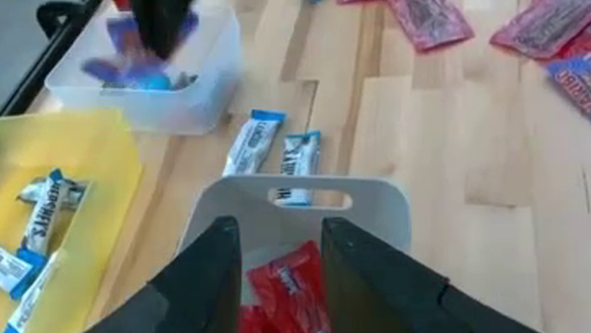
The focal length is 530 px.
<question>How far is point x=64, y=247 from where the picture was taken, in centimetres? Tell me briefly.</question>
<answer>The distance between the lens and point x=64, y=247 is 37.5 cm.</answer>
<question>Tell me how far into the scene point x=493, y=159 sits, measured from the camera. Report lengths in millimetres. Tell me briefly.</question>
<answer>Point x=493, y=159 has a depth from the camera of 420 mm.</answer>
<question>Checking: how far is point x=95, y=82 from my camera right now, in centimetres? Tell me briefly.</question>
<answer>Point x=95, y=82 sits 57.6 cm from the camera.</answer>
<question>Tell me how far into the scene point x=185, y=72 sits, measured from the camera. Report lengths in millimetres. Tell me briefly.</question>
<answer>The depth of point x=185, y=72 is 561 mm.</answer>
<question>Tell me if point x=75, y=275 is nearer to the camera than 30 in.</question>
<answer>yep</answer>
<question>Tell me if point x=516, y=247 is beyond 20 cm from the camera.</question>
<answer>yep</answer>
